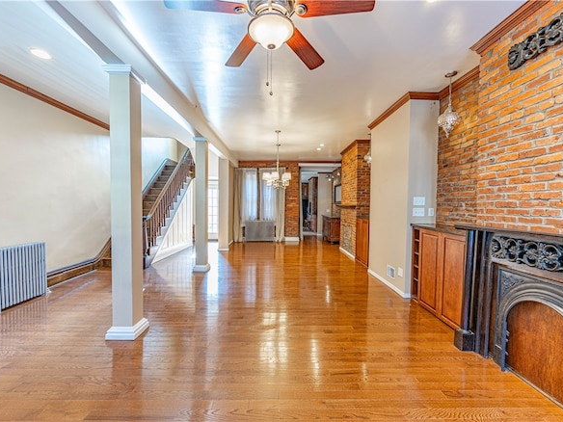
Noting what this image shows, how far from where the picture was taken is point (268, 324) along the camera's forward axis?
2.81m

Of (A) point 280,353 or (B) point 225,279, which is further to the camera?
(B) point 225,279

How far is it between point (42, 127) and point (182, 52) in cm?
272

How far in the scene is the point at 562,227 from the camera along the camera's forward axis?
177 cm

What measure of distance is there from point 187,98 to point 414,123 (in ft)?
10.5

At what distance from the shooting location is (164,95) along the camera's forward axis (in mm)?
3004

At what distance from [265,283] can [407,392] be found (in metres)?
2.65

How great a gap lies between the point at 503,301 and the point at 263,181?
284 inches

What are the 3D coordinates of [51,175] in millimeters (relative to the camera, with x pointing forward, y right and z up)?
(3828, -3470, 529)

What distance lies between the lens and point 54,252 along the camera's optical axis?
3949 mm

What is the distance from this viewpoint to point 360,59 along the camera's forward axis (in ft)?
8.67

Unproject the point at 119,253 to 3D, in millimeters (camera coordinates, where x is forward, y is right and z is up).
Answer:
(2368, -1514, -400)

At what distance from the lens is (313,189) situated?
11051 millimetres

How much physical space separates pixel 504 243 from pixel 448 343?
3.60 feet

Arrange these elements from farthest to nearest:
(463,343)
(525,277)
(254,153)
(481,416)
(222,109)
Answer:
1. (254,153)
2. (222,109)
3. (463,343)
4. (525,277)
5. (481,416)

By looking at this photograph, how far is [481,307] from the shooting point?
2.26m

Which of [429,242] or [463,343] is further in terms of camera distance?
[429,242]

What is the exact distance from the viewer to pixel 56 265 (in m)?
3.99

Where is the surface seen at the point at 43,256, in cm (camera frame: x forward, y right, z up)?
(351, -329, -63)

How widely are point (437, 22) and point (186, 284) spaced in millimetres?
4412

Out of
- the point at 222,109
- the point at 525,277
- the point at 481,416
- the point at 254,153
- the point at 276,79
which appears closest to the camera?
the point at 481,416

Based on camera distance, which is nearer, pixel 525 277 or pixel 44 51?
pixel 525 277

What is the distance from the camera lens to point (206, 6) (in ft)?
4.97
